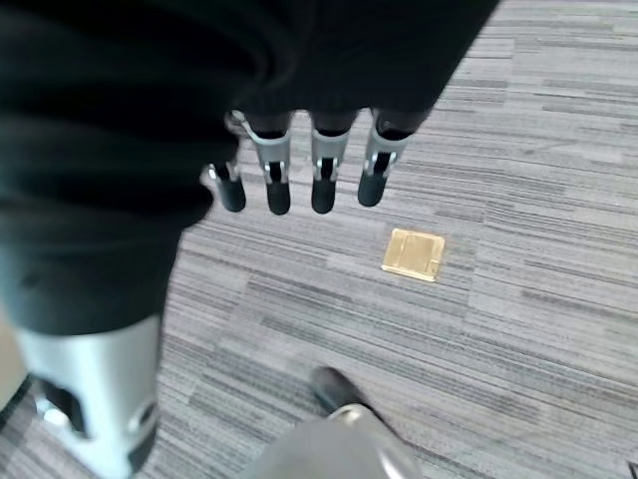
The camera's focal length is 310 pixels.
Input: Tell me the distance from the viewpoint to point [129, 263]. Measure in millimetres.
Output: Approximately 73 mm.
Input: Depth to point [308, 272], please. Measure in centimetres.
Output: Around 67.7 cm.
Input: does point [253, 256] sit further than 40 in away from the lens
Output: no
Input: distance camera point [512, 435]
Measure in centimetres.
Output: 48.6 cm or so.
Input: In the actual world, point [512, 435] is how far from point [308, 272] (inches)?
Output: That's roughly 17.2 in.
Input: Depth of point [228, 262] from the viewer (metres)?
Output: Estimated at 0.739 m.
